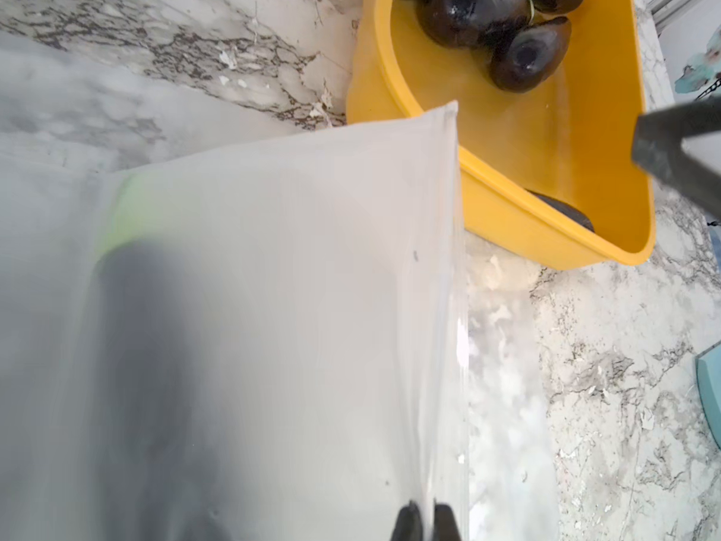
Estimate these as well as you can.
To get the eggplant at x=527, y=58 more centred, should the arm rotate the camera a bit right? yes
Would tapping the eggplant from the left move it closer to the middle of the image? no
